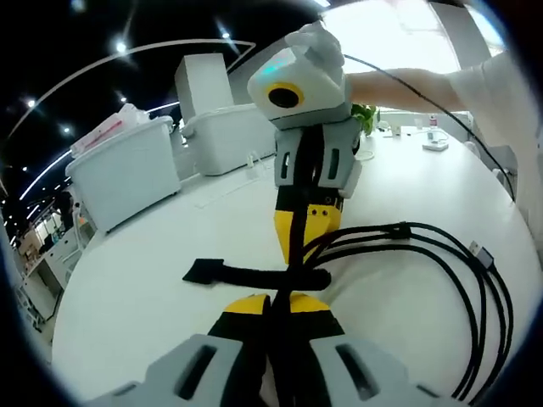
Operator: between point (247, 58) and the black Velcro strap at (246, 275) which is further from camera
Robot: In terms of distance to the camera, between point (247, 58) and the black Velcro strap at (246, 275) the larger belongs to point (247, 58).
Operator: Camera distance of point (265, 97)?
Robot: Point (265, 97) sits 0.120 m from the camera.
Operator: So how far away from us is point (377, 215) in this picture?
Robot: From the lens, point (377, 215) is about 0.188 m away.
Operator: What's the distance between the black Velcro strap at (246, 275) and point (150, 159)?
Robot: The straight-line distance between the black Velcro strap at (246, 275) and point (150, 159) is 0.538 m.
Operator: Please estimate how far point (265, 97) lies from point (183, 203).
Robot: A string stretched from point (265, 97) to point (183, 203) would measure 0.400 m.
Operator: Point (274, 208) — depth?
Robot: Point (274, 208) sits 0.274 m from the camera.
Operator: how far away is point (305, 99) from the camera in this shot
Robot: From the viewpoint of this photo, point (305, 99) is 0.115 m away.
